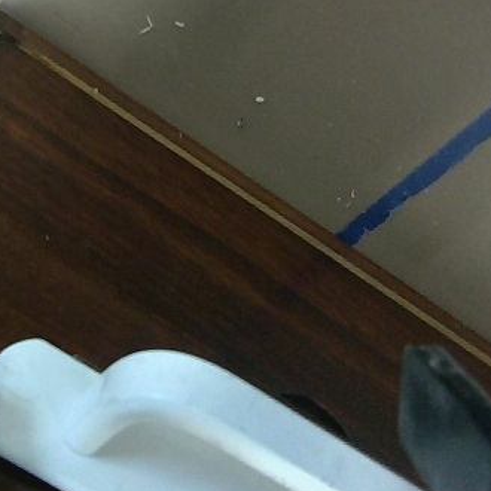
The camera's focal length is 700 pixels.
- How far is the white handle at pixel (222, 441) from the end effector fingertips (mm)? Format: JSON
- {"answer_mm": 22}
